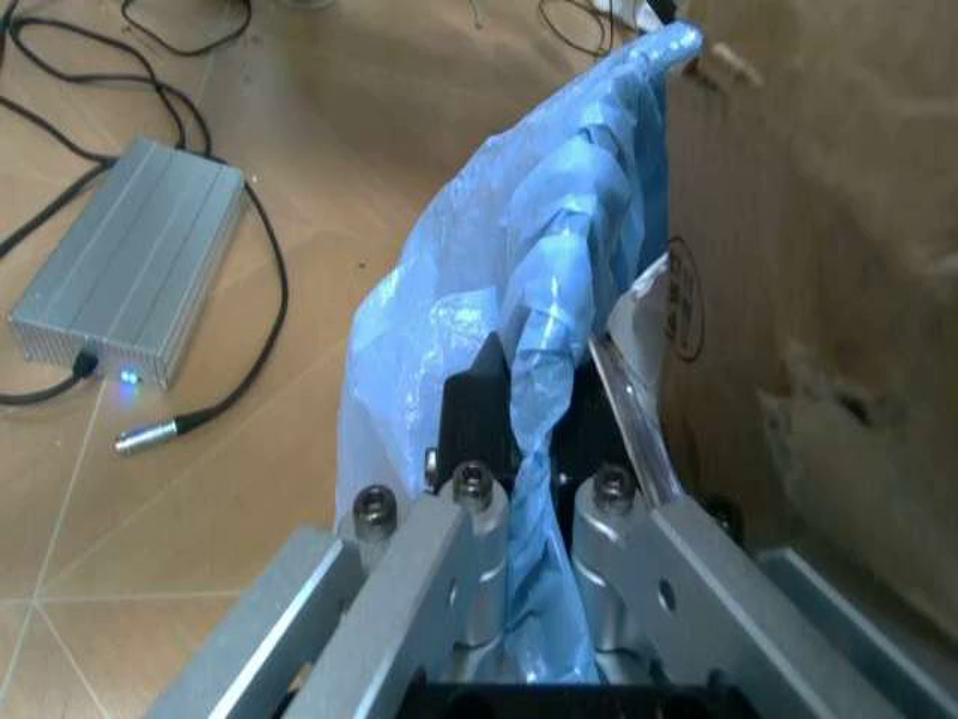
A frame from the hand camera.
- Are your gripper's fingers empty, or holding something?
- Holding a plastic bag
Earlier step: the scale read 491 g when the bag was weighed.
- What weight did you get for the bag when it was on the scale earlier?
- 491 g
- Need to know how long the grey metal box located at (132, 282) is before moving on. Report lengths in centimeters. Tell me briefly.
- 24.2 cm, roughly.
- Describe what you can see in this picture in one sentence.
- My gripper is holding a crumpled, translucent blue plastic bag above a tan tiled floor, with a grey metal box and black cables to the left and a brown surface to the right.
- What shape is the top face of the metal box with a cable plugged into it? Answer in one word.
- Rectangular
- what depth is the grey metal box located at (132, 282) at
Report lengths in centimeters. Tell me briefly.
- 51.1 cm from the camera.
